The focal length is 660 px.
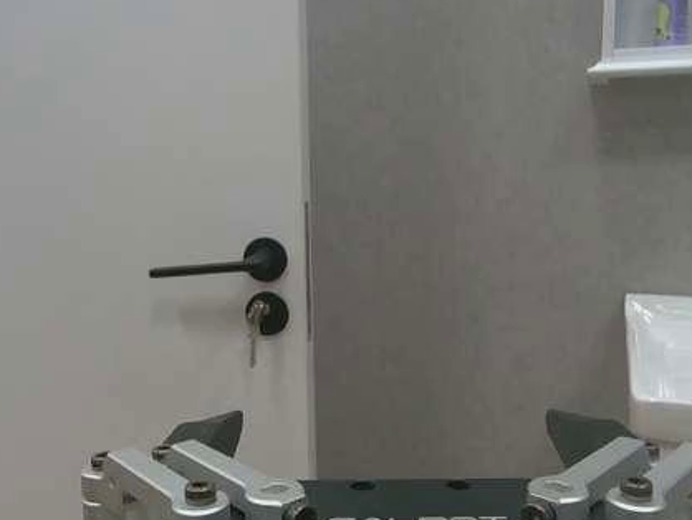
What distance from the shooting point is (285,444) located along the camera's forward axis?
2.272 ft

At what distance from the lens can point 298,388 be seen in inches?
27.22

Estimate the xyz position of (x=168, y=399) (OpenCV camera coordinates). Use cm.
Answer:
(-18.8, 14.8, 68.7)

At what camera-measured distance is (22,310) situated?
67.5 centimetres

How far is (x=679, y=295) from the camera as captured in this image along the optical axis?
1.075 m

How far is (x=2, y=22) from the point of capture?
647 millimetres

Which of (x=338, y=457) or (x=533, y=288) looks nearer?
(x=533, y=288)

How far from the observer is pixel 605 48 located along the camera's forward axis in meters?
0.990

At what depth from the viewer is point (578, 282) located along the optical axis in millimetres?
1142

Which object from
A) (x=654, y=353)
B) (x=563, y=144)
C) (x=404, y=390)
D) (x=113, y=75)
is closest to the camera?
(x=113, y=75)

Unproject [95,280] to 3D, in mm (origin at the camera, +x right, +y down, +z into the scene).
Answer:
(-258, 21, 672)

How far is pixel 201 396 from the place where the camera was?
707 mm

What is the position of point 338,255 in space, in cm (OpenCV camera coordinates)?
(-1.3, -0.9, 131.5)

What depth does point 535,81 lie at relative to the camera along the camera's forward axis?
1.129 meters

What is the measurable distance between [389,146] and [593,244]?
0.417m

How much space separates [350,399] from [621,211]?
2.135 feet

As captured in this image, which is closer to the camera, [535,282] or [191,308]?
[191,308]

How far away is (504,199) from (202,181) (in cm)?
65.0

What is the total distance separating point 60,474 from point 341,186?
30.49 inches

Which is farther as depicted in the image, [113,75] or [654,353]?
[654,353]

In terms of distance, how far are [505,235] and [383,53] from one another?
41.5 centimetres

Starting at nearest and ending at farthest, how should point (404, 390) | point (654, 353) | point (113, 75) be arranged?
point (113, 75) < point (654, 353) < point (404, 390)

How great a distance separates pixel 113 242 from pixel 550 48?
0.817 metres
